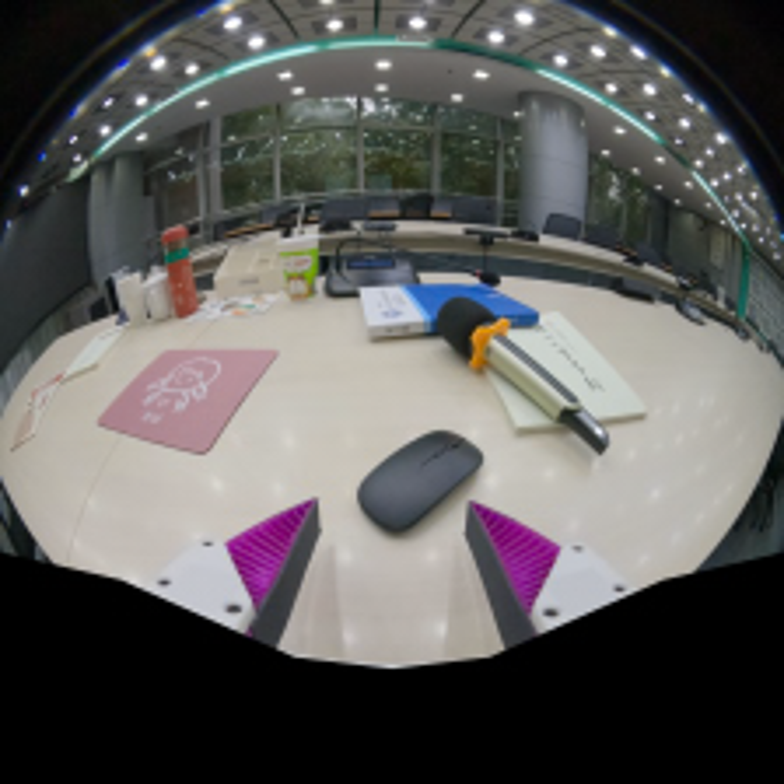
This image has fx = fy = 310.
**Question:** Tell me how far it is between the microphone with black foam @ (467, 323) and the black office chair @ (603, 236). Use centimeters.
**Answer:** Around 409.2 cm.

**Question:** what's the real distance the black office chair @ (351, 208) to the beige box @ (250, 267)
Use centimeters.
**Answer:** Around 214.9 cm.

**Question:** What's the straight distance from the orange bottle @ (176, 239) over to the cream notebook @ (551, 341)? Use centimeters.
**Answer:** Around 79.3 cm.

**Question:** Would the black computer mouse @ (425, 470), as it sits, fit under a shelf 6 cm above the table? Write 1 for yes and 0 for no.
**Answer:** 1

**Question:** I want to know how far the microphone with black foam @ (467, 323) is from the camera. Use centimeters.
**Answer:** Around 36.0 cm.

